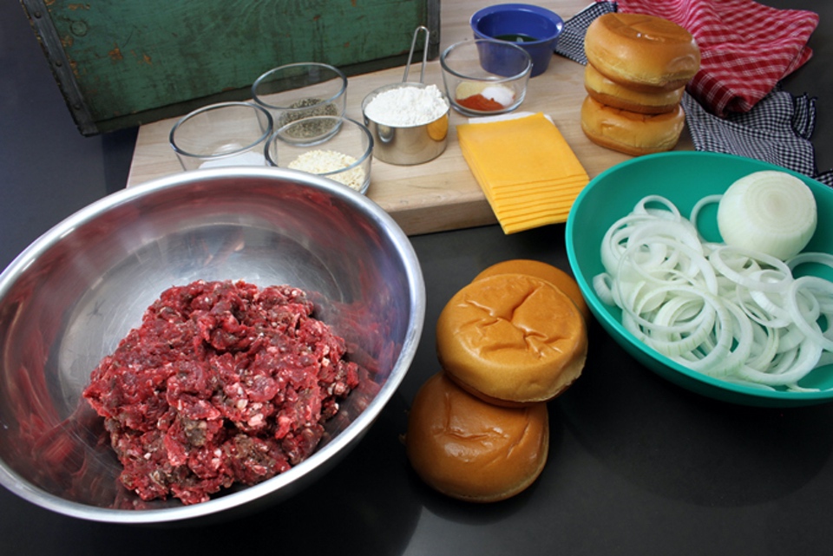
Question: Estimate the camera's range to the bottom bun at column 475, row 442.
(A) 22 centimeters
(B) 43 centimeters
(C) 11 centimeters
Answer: (B) 43 centimeters

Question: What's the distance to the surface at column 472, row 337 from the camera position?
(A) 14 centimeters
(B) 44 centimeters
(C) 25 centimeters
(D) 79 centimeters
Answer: (B) 44 centimeters

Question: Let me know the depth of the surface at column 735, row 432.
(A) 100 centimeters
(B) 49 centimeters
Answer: (B) 49 centimeters

